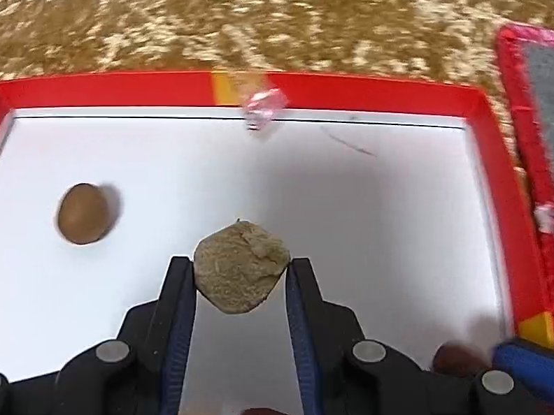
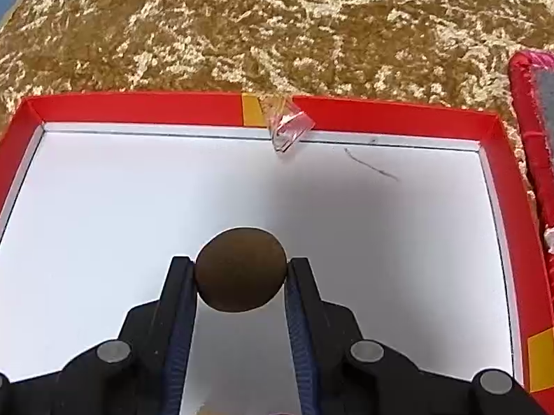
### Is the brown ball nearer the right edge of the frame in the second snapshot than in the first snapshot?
yes

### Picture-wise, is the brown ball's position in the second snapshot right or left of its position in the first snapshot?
right

